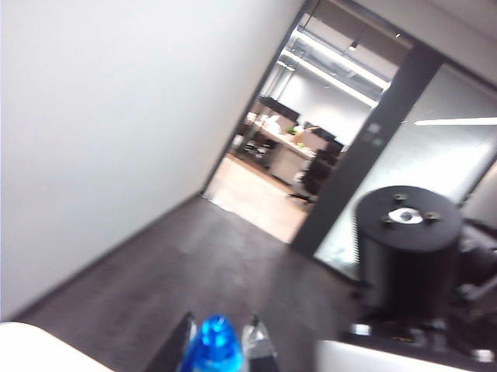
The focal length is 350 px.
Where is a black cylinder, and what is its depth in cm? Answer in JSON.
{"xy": [409, 225], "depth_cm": 21.6}
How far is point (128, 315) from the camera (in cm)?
165.3
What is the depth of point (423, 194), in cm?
23.9
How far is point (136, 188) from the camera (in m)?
1.807
